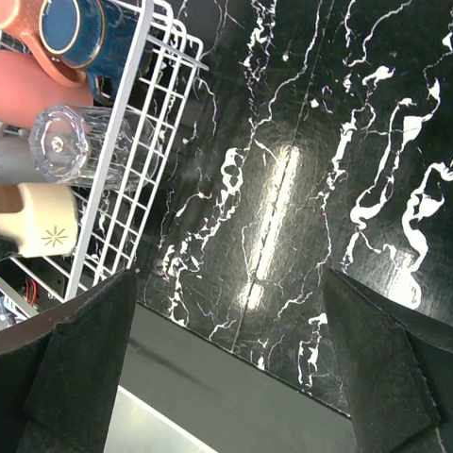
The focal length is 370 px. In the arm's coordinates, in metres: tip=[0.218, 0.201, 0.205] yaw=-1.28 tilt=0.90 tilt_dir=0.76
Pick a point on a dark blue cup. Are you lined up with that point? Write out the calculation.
Dark blue cup: at (88, 33)
Spot straight below the gripper: (341, 234)
Gap right in the image ≈ -0.180 m
Gap up in the image ≈ 0.165 m
Image right, in the arm's axes = (cos(yaw), sin(yaw)) = (cos(-1.28), sin(-1.28)) = (0.287, -0.958)
Image up, in the arm's axes = (-sin(yaw), cos(yaw)) = (0.958, 0.287)
Move = gap right × image right + gap up × image up = -0.180 × (0.287, -0.958) + 0.165 × (0.958, 0.287) = (0.106, 0.220) m
New position = tip + move = (0.218, 0.201) + (0.106, 0.220) = (0.324, 0.421) m
Distance to move = √(0.106² + 0.220²) = 0.244 m
Lined up (within 0.02 m)? 0.244 ≥ 0.02, so no
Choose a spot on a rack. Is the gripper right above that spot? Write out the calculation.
Rack: at (117, 208)
Spot straight below the gripper: (341, 234)
Gap right in the image ≈ -0.181 m
Gap up in the image ≈ 0.023 m
Image right, in the arm's axes = (cos(yaw), sin(yaw)) = (cos(-1.28), sin(-1.28)) = (0.287, -0.958)
Image up, in the arm's axes = (-sin(yaw), cos(yaw)) = (0.958, 0.287)
Move = gap right × image right + gap up × image up = -0.181 × (0.287, -0.958) + 0.023 × (0.958, 0.287) = (-0.030, 0.180) m
New position = tip + move = (0.218, 0.201) + (-0.030, 0.180) = (0.188, 0.381) m
Distance to move = √((-0.030)² + 0.180²) = 0.182 m
Lined up (within 0.02 m)? 0.182 ≥ 0.02, so no
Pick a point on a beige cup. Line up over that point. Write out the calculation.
Beige cup: at (31, 212)
Spot straight below the gripper: (341, 234)
Gap right in the image ≈ -0.240 m
Gap up in the image ≈ 0.020 m
Image right, in the arm's axes = (cos(yaw), sin(yaw)) = (cos(-1.28), sin(-1.28)) = (0.287, -0.958)
Image up, in the arm's axes = (-sin(yaw), cos(yaw)) = (0.958, 0.287)
Move = gap right × image right + gap up × image up = -0.240 × (0.287, -0.958) + 0.020 × (0.958, 0.287) = (-0.050, 0.236) m
New position = tip + move = (0.218, 0.201) + (-0.050, 0.236) = (0.168, 0.437) m
Distance to move = √((-0.050)² + 0.236²) = 0.241 m
Lined up to begin with (within 0.02 m)? 0.241 ≥ 0.02, so no
